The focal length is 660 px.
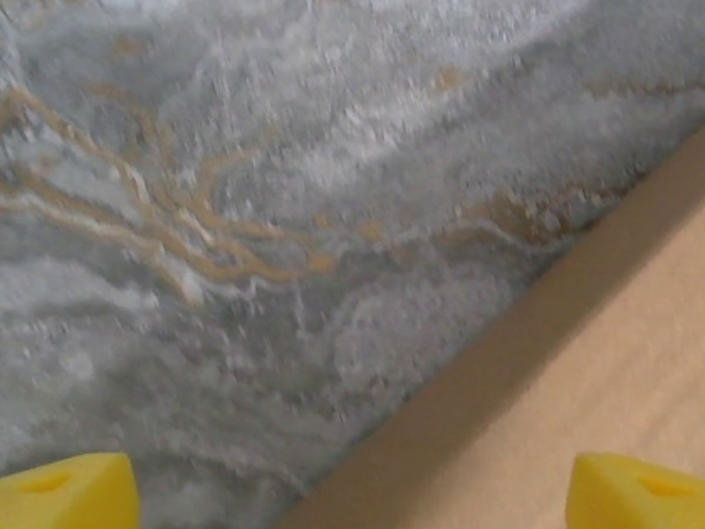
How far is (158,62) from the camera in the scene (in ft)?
0.504

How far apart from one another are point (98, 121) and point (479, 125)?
9.9 cm

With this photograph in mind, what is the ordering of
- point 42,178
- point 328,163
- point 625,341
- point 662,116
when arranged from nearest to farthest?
point 625,341
point 42,178
point 328,163
point 662,116

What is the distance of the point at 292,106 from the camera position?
0.537 feet

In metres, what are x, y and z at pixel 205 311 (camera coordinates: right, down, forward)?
(-0.034, 0.011, 0.154)

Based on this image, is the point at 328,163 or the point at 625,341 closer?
the point at 625,341

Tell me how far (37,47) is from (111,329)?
0.066 meters

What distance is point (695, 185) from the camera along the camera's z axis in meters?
0.147

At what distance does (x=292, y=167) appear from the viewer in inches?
6.41

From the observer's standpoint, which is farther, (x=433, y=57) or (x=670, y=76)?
(x=670, y=76)

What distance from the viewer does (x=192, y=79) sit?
15.6 cm

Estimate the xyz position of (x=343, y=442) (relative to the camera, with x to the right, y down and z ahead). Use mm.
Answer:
(-2, 43, 163)

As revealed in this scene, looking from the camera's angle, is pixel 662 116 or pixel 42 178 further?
pixel 662 116

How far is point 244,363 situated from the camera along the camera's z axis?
0.512 feet

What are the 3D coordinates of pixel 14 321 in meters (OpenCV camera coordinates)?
(-0.073, 0.012, 0.140)

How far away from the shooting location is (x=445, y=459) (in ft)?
0.362

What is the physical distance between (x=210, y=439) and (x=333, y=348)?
0.036 m

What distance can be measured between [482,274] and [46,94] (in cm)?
11.6

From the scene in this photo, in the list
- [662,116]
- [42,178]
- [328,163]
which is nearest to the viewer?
[42,178]

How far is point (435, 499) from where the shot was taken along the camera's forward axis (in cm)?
10.6

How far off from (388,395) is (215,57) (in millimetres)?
94

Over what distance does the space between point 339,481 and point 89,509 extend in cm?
7.7

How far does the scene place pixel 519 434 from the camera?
0.112m
